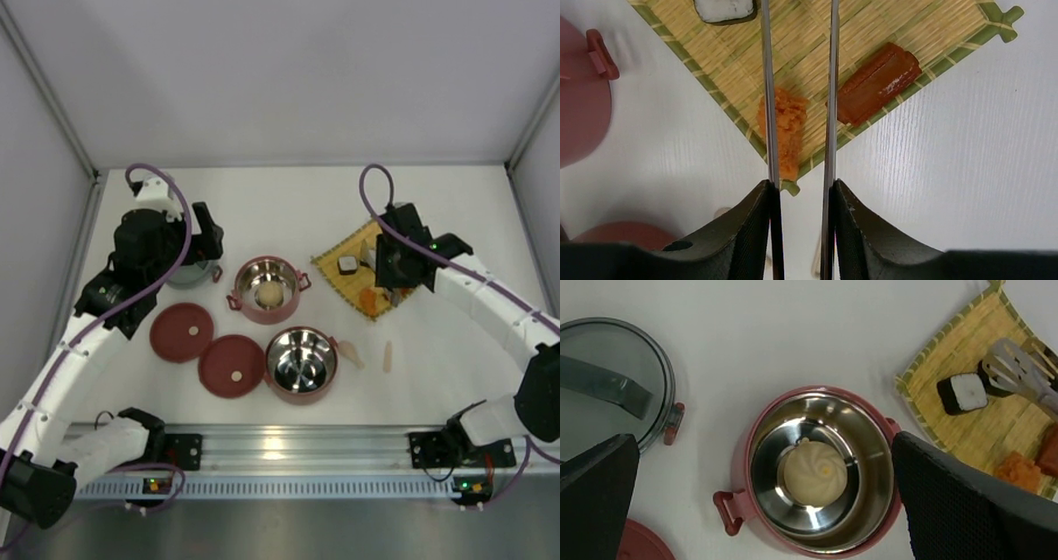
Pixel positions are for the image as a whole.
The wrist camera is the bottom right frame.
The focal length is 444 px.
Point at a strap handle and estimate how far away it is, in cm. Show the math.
Position in the image: (588, 390)
Edges: (587, 394), (596, 365)
Size in the image = sqrt((596 - 587)**2 + (394 - 365)**2) = 30 px
Actual size ~ 2.4 cm
Depth = focal length * actual size / size in the image = 444 * 2.4 / 30 = 35.5 cm
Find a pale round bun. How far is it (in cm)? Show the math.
Position in the image: (812, 471)
Edges: (794, 445), (833, 502)
Size in the image = sqrt((833 - 794)**2 + (502 - 445)**2) = 69 px
Actual size ~ 6.1 cm
Depth = focal length * actual size / size in the image = 444 * 6.1 / 69 = 39.3 cm
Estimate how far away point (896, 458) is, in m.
0.147
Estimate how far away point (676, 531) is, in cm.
38.7
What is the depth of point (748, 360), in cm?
45.1
